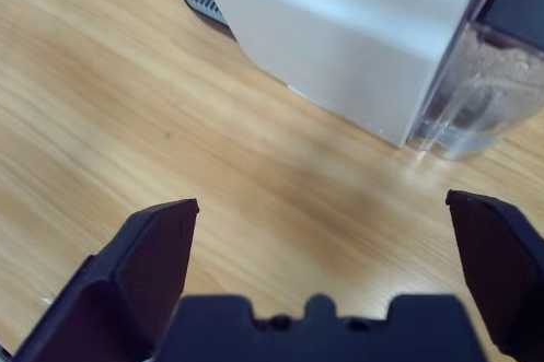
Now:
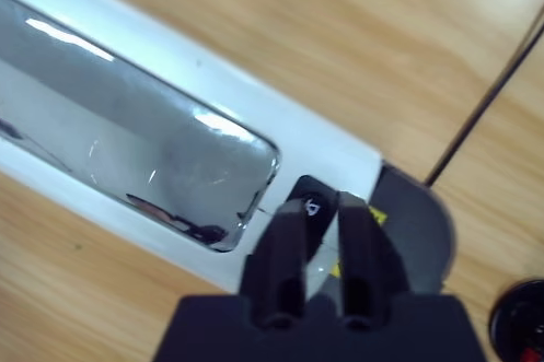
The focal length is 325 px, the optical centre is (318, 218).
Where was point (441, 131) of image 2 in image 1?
out of view
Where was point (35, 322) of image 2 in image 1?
[110, 216]
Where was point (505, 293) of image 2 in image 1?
out of view
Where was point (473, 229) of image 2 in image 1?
out of view
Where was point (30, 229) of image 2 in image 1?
[122, 117]
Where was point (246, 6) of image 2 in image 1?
out of view
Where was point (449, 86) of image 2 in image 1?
out of view
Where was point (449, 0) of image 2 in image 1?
out of view
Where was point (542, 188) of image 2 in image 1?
out of view
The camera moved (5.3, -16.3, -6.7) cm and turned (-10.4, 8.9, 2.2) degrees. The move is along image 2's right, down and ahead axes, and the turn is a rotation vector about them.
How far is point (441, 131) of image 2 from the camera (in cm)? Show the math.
Match in image 1: out of view, so can't triangulate
Depth by eye ≈ 34.9 cm
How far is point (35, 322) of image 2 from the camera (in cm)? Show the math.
Match in image 1: (110, 216)
Lens distortion: small
With the camera's turn undone = (110, 216) rotated by (10.4, -8.9, -2.2) degrees = (25, 162)
Shift in y = 162 - 322 = -160 px
Pixels from centre = 162 - 218 = -56 px
Depth = (focal length · move down - pixels from centre · move ahead) / shift = (325 · (-16.3) - (-56) · (-6.7)) / (-160) = (-5297.5 - 375.2) / (-160) = -5672.7 / (-160) = 35.5 cm
